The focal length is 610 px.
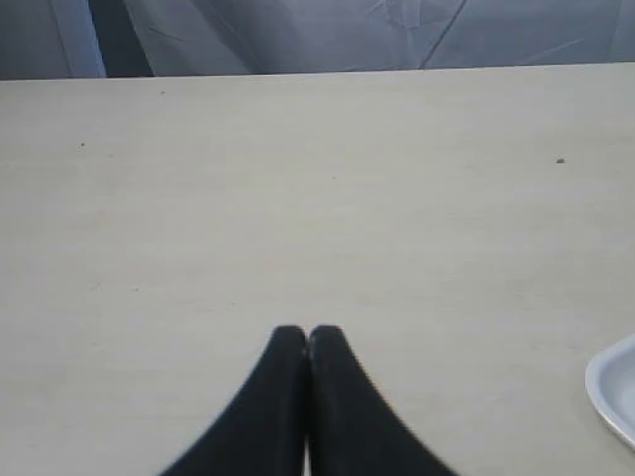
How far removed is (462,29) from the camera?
0.77 metres

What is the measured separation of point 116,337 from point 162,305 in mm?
33

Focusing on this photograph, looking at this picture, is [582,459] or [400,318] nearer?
[582,459]

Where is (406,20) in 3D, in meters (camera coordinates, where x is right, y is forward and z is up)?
(0.112, 0.766, 0.274)

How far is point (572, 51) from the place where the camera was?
77.6 cm

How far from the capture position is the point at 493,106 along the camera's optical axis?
1.935 ft

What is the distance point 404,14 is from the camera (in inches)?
30.00

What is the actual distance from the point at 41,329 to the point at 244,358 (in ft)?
0.42

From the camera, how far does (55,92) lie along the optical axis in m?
0.66

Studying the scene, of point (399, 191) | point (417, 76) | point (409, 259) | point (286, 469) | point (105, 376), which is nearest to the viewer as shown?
point (286, 469)

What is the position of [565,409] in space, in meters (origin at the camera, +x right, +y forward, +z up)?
(0.122, 0.313, -0.084)

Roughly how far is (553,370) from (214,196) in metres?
0.27

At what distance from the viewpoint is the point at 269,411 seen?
8.5 cm

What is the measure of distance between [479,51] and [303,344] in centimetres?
75.1

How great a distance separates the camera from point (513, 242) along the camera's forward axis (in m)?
0.42

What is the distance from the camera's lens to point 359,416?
0.09 m

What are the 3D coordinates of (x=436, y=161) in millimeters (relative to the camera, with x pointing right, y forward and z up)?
(99, 511, 64)

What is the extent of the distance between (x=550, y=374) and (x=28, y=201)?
397 millimetres

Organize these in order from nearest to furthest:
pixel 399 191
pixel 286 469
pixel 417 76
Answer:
pixel 286 469
pixel 399 191
pixel 417 76

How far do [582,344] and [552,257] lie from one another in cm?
7.6

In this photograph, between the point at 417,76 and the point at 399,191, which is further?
the point at 417,76

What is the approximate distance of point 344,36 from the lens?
78.8cm

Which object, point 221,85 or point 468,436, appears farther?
point 221,85
